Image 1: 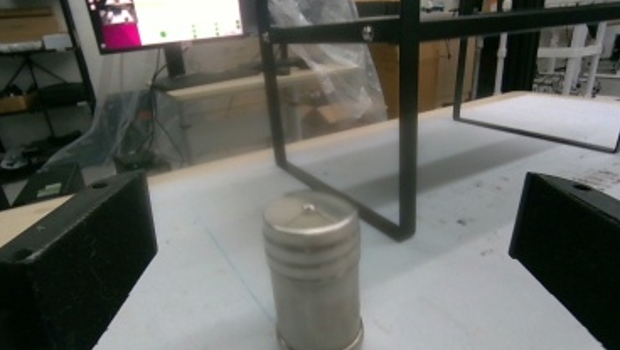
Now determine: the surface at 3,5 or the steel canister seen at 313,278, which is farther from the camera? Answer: The surface at 3,5
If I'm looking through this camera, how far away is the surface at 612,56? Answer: 3.28 metres
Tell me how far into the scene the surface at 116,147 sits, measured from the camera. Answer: 1.77 metres
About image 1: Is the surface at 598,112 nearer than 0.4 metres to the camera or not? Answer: No
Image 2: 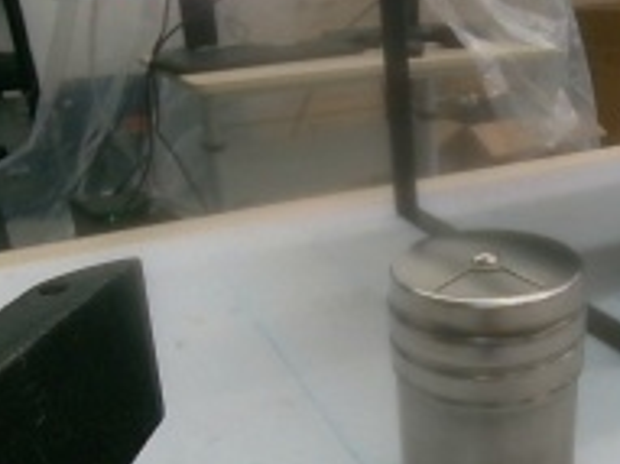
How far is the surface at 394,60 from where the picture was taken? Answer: 0.40 metres
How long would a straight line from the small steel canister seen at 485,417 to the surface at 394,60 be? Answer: 0.29 metres
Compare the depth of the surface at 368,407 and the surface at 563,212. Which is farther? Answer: The surface at 563,212
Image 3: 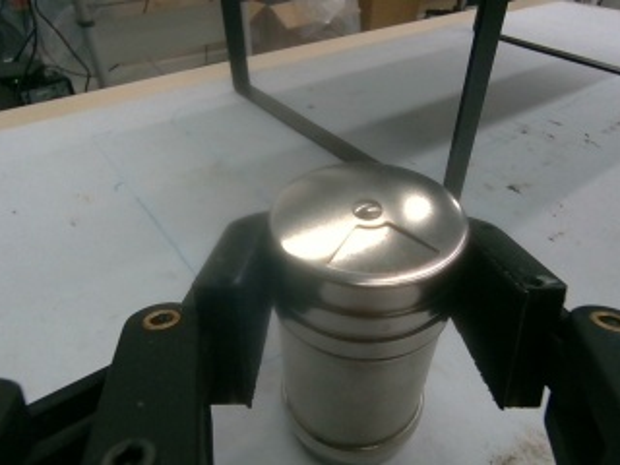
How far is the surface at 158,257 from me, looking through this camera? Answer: 0.19 metres
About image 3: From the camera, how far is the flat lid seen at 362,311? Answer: 0.07 metres
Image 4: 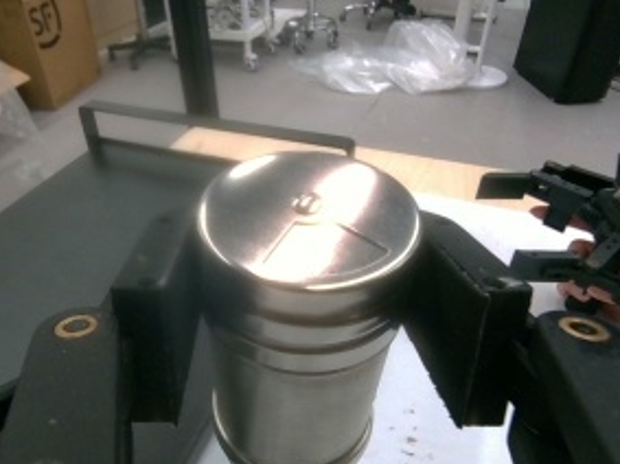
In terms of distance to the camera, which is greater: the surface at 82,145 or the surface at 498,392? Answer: The surface at 82,145
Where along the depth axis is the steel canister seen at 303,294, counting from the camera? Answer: 0.06 metres
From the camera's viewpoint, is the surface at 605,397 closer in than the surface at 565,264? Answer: Yes
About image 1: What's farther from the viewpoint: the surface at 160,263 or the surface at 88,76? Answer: The surface at 88,76
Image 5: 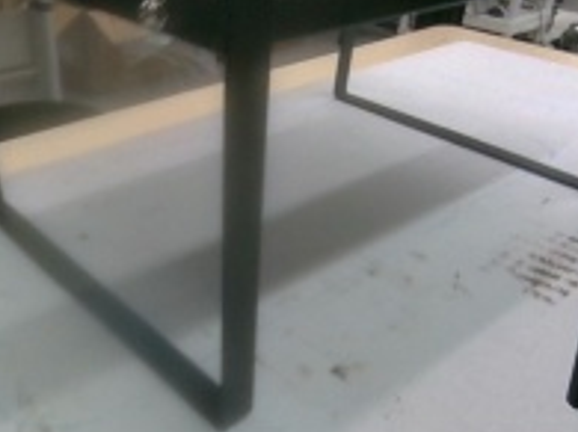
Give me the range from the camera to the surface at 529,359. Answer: 0.28 metres
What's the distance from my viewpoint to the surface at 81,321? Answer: 0.28 metres
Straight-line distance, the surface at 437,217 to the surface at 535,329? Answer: 0.10 metres
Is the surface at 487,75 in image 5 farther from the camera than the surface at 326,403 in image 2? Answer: Yes
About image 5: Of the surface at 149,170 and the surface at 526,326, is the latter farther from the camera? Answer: No
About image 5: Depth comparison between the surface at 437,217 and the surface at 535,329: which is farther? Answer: The surface at 437,217
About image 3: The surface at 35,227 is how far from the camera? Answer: 0.21 metres
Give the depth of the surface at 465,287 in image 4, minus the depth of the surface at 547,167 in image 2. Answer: -0.42 metres
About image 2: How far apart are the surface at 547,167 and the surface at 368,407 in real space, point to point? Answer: 0.32 metres
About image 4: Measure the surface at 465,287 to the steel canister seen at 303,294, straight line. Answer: 0.03 metres
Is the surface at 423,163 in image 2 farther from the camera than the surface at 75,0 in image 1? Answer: No
